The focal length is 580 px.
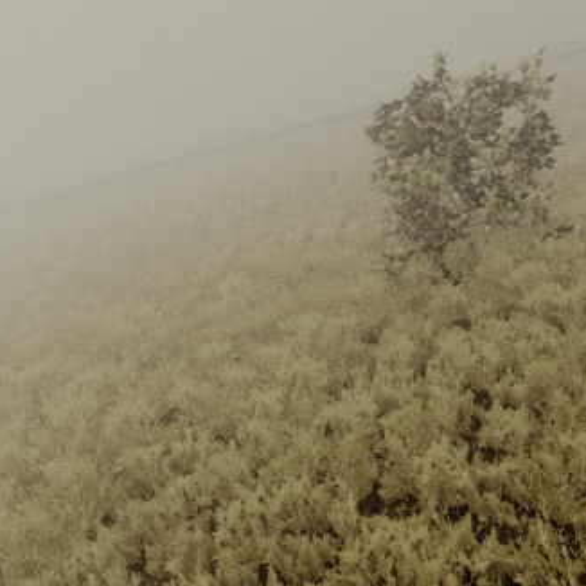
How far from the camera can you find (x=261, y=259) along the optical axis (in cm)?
1143

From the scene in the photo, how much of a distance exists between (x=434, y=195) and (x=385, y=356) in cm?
281

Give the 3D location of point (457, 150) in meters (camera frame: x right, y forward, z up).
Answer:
(2.46, 8.78, 2.15)

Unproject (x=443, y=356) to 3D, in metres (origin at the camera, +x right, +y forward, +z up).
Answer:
(1.71, 6.66, -0.73)

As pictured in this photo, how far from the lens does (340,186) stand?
17.4 metres

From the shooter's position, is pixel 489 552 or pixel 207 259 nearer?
pixel 489 552

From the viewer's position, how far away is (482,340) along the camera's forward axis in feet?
22.7

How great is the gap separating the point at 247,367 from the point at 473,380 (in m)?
2.93

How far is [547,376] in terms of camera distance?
18.6 feet

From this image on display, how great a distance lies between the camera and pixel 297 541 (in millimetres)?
4618

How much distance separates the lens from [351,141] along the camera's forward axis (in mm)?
25589

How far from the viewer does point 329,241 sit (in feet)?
40.8

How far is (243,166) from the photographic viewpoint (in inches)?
1032

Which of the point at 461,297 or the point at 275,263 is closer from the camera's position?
the point at 461,297

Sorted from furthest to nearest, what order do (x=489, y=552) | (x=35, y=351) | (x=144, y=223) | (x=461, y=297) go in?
(x=144, y=223) > (x=35, y=351) > (x=461, y=297) > (x=489, y=552)

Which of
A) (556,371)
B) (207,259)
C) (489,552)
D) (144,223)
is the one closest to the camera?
(489,552)

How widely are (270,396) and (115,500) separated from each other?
1.98m

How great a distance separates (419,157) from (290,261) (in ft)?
11.4

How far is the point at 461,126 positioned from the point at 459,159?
493 millimetres

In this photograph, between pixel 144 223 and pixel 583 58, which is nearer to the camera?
pixel 144 223

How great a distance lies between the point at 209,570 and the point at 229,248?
8802mm

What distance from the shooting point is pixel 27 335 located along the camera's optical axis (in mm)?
10894
